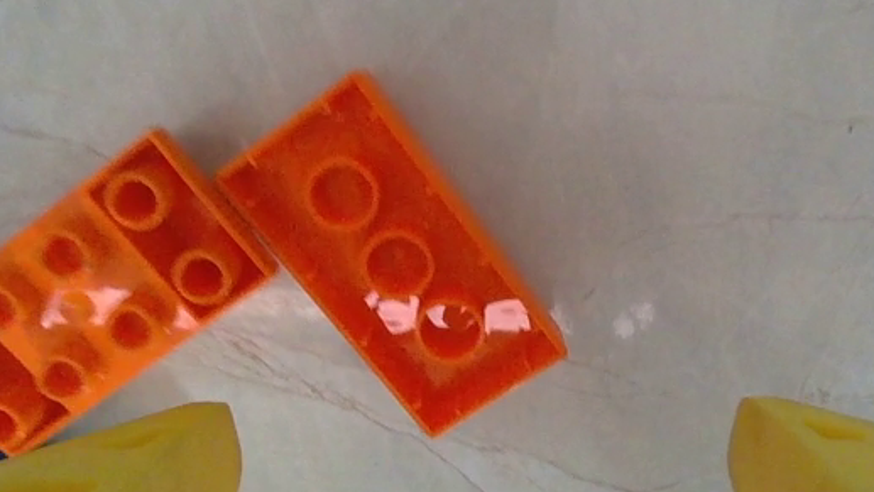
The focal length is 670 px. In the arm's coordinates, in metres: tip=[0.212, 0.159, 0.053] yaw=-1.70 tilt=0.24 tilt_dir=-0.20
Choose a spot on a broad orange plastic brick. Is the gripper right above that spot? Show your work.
Broad orange plastic brick: pixel (342, 191)
Where the gripper would land: (479, 346)
Gap right in the picture ≈ -0.023 m
Gap up in the picture ≈ 0.029 m
Picture right, in the arm's axes = (cos(yaw), sin(yaw)) = (cos(-1.70), sin(-1.70)) = (-0.129, -0.992)
Picture up, in the arm's axes = (-sin(yaw), cos(yaw)) = (0.992, -0.129)
Move = gap right · picture right + gap up · picture up = -0.023 · (-0.129, -0.992) + 0.029 · (0.992, -0.129) = (0.032, 0.019) m
New position = tip + move = (0.212, 0.159) + (0.032, 0.019) = (0.244, 0.178) m
Length of the move = √(0.032² + 0.019²) = 0.037 m
Lined up (within 0.02 m)? 0.037 ≥ 0.02, so no
